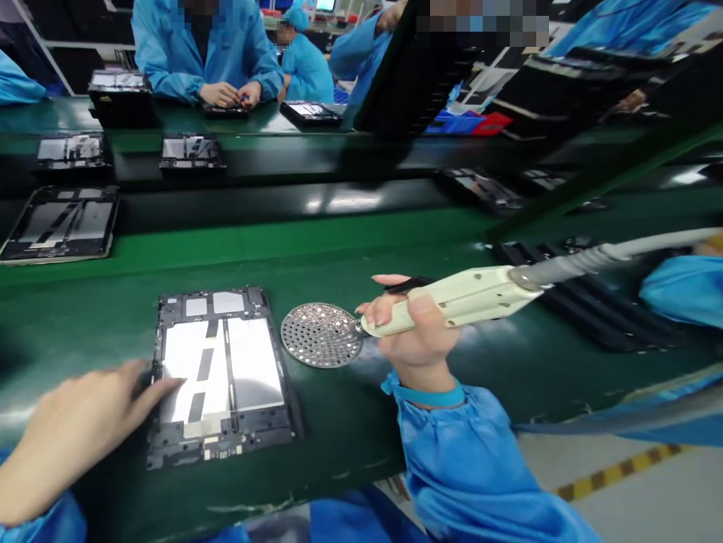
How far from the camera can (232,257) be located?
382 mm

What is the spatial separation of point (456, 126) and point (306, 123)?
22.33 inches

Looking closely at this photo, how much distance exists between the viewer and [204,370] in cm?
23.6

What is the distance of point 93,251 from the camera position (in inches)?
10.18

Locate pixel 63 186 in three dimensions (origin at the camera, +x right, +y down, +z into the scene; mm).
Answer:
(-581, -235, 297)

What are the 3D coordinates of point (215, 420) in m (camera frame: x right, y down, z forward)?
(-0.147, 0.210, 0.213)

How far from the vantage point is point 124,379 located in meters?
0.14

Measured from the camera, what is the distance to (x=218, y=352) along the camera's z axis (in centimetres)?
25.4

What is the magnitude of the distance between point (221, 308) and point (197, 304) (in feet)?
0.12

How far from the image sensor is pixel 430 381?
0.26 metres

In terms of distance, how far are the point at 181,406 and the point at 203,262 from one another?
0.27 m

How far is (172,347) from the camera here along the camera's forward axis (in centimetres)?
23.5

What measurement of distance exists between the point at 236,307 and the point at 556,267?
30.0 cm

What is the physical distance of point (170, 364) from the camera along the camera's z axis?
225 millimetres

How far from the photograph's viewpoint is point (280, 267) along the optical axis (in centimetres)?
40.0

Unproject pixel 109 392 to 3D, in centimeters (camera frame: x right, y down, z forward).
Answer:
(-19.2, 13.1, 13.0)
